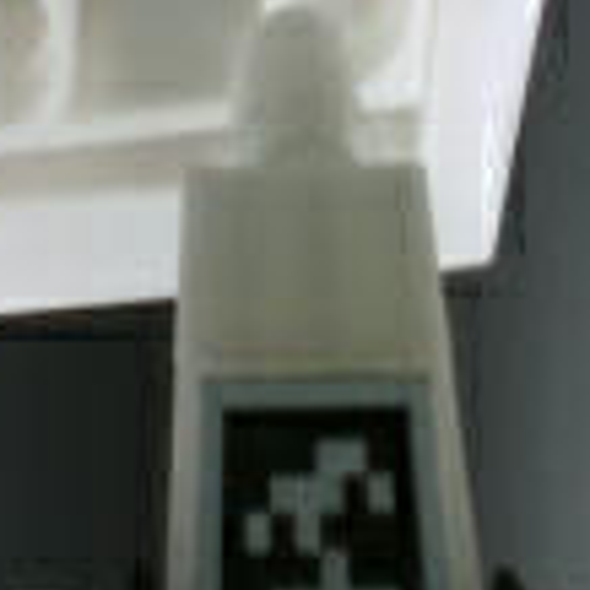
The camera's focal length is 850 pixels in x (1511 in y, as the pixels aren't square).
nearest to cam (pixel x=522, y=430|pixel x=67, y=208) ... Pixel x=67, y=208
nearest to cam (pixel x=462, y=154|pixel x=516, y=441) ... Pixel x=462, y=154
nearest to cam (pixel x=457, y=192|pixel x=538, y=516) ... Pixel x=457, y=192
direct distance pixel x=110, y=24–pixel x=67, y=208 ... 2.4 cm
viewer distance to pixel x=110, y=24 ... 17.8 cm
